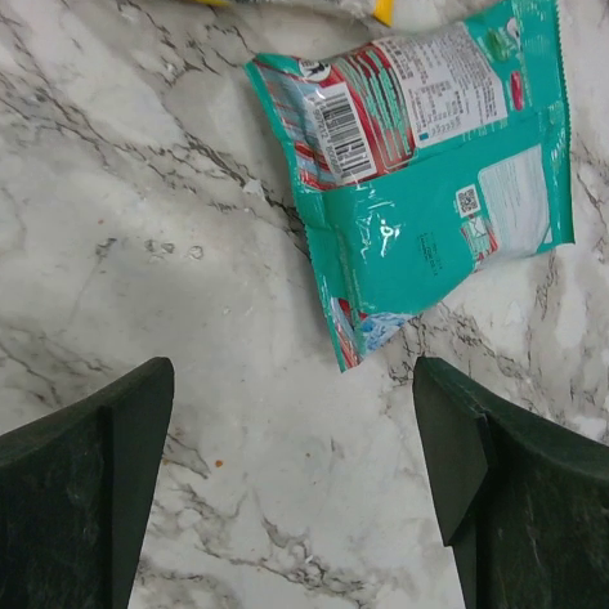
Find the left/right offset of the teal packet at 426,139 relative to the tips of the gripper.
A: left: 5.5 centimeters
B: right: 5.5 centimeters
B
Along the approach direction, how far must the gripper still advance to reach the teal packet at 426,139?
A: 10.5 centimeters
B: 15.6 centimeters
A
